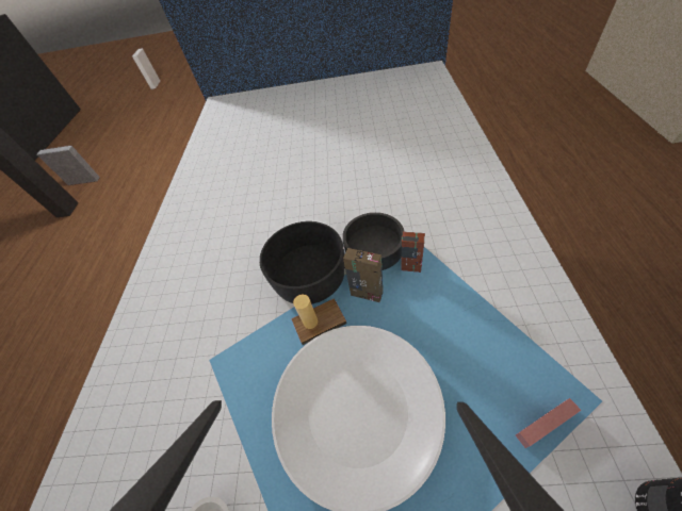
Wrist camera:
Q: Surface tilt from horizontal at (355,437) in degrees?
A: 0 deg.
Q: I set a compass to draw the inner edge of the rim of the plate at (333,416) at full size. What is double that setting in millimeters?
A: 187 mm.
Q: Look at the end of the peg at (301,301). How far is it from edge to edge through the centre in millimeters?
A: 20 mm.
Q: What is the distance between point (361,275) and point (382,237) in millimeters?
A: 126 mm.
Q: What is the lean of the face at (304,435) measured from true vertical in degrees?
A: 65 deg.
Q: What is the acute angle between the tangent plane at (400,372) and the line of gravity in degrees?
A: 65 deg.
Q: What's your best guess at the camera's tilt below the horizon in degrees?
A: 52 deg.
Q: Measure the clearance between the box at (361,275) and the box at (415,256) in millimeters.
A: 47 mm.
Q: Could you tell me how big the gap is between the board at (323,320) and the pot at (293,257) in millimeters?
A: 8 mm.
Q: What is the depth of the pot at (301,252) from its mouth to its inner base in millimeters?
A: 50 mm.
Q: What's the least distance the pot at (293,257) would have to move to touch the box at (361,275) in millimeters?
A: 16 mm.
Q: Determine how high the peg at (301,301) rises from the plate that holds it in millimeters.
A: 57 mm.
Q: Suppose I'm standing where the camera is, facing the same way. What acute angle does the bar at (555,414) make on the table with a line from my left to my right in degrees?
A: 27 deg.
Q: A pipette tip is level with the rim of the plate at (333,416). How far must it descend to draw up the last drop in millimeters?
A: 20 mm.
